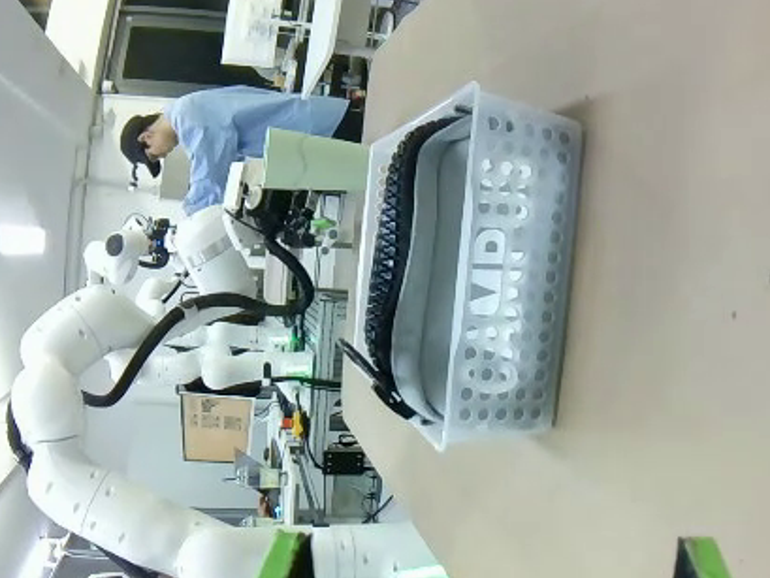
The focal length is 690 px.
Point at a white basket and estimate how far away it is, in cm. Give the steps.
Location: (522, 157)
Endpoints: (447, 446), (481, 91)
Apparent size = √((481 − 447)² + (446 − 91)²) = 357 px
True size ≈ 20.0 cm
Depth = focal length × true size ÷ apparent size = 690 × 20.0 ÷ 357 = 38.7 cm
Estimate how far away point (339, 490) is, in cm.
219.8
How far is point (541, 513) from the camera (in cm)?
49.0
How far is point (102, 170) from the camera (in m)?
4.571
